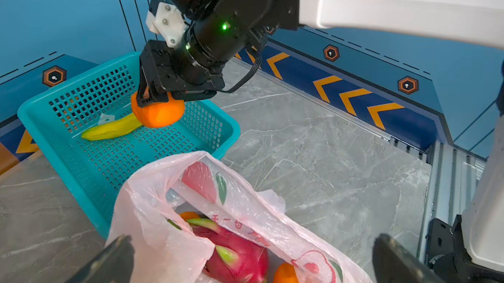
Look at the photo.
the plastic bag @ (159, 258) ahead of fingertips along the approach axis: 95 mm
end effector advance needed to reach the dragon fruit @ (238, 258): 154 mm
the plastic bag @ (159, 258) in-plane gripper correction: left 92 mm / down 144 mm
Image vertical correction to aim the gripper at the dragon fruit @ (238, 258): down
the dragon fruit @ (238, 258) left/right of gripper: left
